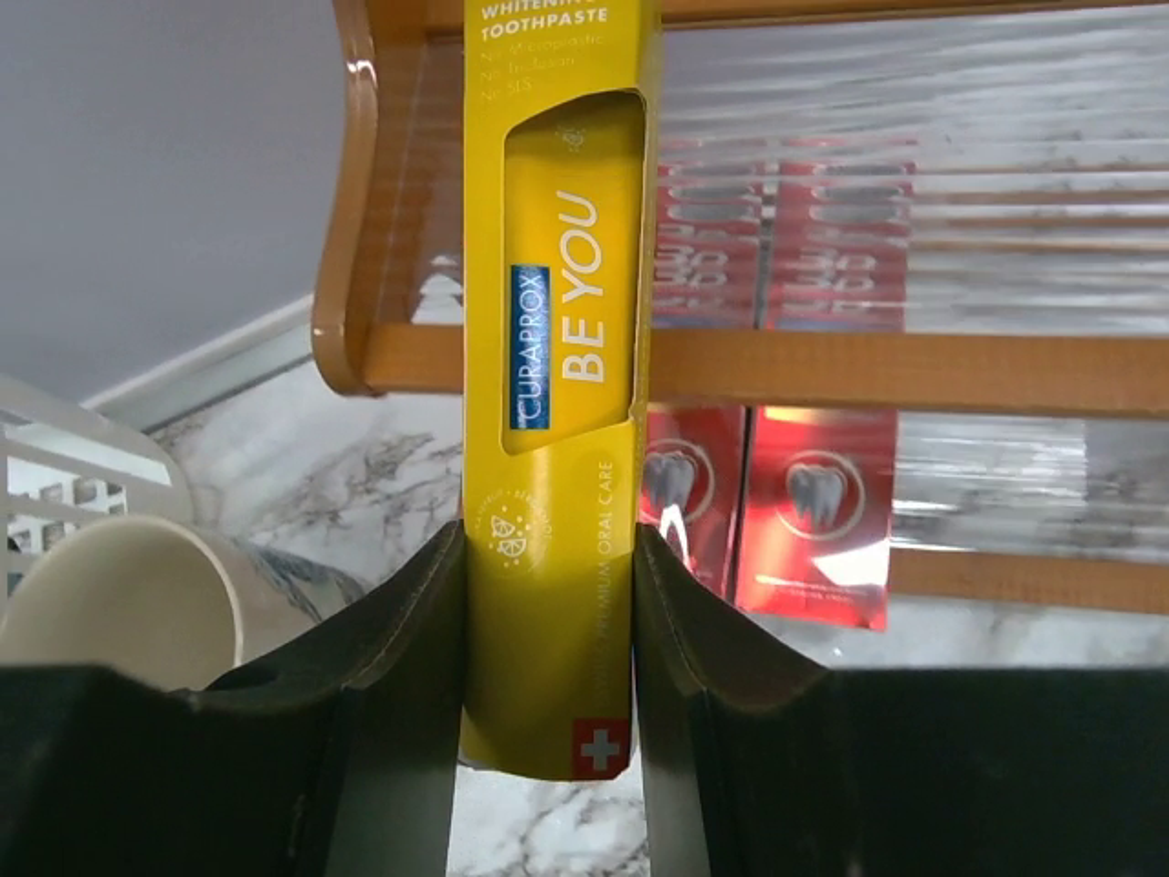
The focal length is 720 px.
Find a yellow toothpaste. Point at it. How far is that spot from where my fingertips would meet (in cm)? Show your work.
Where the fingertips would meet: at (558, 537), depth ≈ 14.9 cm
Yellow toothpaste: at (561, 73), depth ≈ 12.7 cm
Forward = object depth − fingertip depth = 12.7 − 14.9 = -2.2 cm
Right of the fingertips ≈ 0.1 cm
Down from the fingertips ≈ -8.6 cm
Distance = √(forward² + right² + down²) = √((-2.2)² + 0.1² + (-8.6)²) = 8.9 cm
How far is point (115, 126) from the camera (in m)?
0.275
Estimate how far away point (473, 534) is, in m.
0.131
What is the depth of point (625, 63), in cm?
12.7
